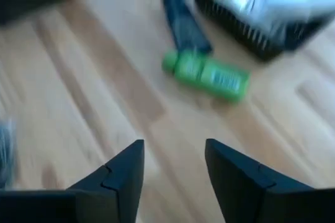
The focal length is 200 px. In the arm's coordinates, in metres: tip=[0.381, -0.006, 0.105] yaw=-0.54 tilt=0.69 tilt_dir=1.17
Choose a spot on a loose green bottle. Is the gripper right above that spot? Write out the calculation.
Loose green bottle: at (206, 74)
Spot straight below the gripper: (181, 161)
Error right in the picture ≈ 0.030 m
Error up in the picture ≈ 0.089 m
Picture right, in the arm's axes = (cos(yaw), sin(yaw)) = (cos(-0.54), sin(-0.54)) = (0.858, -0.514)
Picture up, in the arm's axes = (-sin(yaw), cos(yaw)) = (0.514, 0.858)
Move = error right × picture right + error up × picture up = 0.030 × (0.858, -0.514) + 0.089 × (0.514, 0.858) = (0.071, 0.061) m
New position = tip + move = (0.381, -0.006) + (0.071, 0.061) = (0.452, 0.055) m
Length of the move = √(0.071² + 0.061²) = 0.094 m
Lined up (within 0.02 m)? 0.094 ≥ 0.02, so no
